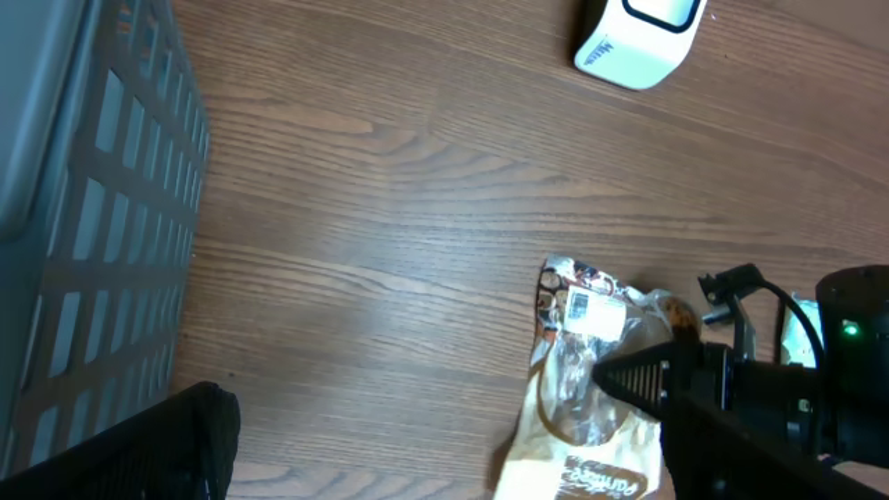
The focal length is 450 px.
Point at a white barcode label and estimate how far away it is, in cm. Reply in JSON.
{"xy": [597, 311], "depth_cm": 41.6}
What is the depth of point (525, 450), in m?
0.395
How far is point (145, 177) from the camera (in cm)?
19.2
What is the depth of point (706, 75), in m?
0.477
